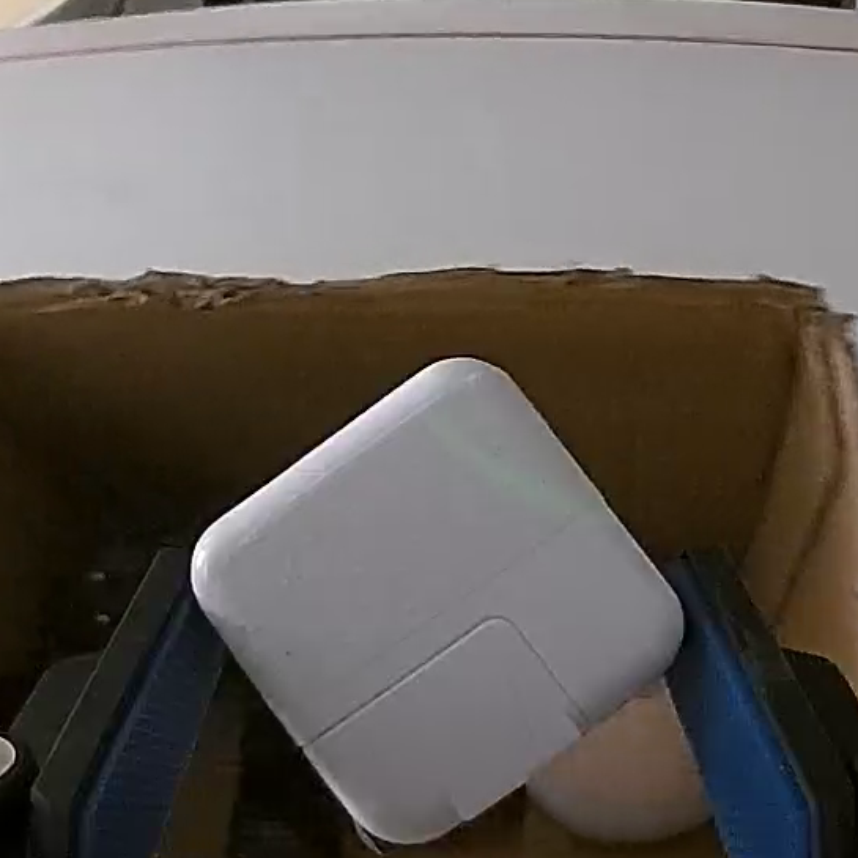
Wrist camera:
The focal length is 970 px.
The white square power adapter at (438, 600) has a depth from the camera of 9.9 cm.
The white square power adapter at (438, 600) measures 4.2 cm across.
